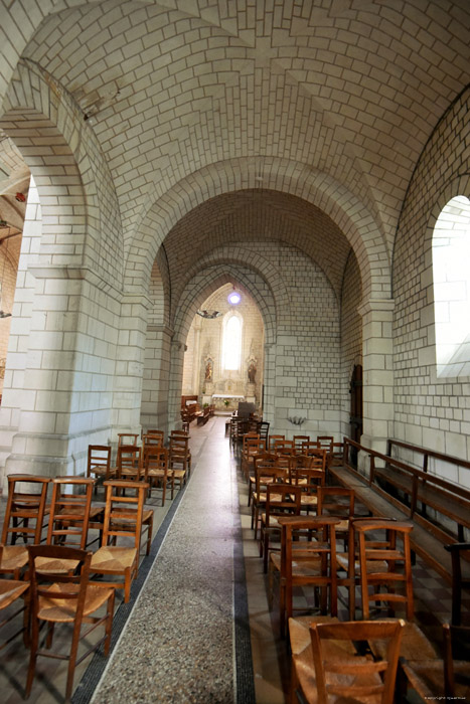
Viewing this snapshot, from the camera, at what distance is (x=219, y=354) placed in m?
24.6

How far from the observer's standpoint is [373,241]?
256 inches

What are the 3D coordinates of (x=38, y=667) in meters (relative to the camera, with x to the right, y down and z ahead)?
(-1.09, 1.76, 1.90)

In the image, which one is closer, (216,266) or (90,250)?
(90,250)

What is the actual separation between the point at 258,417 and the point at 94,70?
11.5m

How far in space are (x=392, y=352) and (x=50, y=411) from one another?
18.8 ft

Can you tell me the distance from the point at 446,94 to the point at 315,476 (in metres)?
5.28

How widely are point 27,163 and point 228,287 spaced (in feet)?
64.2

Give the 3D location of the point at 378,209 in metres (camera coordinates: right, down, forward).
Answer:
(2.62, -2.59, 6.21)

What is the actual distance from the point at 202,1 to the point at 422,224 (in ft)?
13.7

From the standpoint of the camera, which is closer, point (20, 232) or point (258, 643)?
point (258, 643)

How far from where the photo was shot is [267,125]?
238 inches

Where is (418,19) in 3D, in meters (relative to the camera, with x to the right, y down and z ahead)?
(2.20, -3.99, 4.09)

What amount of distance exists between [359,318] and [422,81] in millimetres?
5181

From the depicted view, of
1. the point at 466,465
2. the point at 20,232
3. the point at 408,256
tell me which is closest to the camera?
the point at 466,465

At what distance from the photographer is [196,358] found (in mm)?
23672

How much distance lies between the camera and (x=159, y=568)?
10.1ft

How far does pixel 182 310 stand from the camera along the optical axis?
37.7 ft

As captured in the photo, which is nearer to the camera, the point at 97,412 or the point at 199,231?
the point at 97,412

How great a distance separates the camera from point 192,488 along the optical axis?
5.74 m

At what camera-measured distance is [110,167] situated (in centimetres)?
570

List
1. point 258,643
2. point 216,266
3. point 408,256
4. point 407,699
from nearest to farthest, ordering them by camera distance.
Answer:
point 407,699, point 258,643, point 408,256, point 216,266

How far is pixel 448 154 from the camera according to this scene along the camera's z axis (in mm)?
4668
